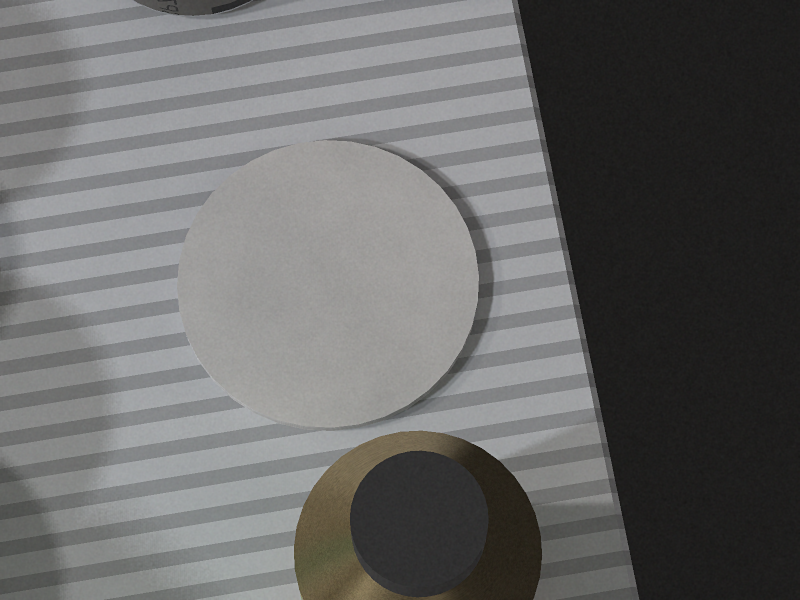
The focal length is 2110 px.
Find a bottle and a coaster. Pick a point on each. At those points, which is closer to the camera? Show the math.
Bottle: pixel (417, 525), depth ≈ 45.4 cm
Coaster: pixel (328, 285), depth ≈ 59.9 cm
Comparison: 45.4 < 59.9
Answer: bottle
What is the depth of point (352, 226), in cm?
60.5
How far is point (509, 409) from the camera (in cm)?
59.3
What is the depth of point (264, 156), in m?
0.611
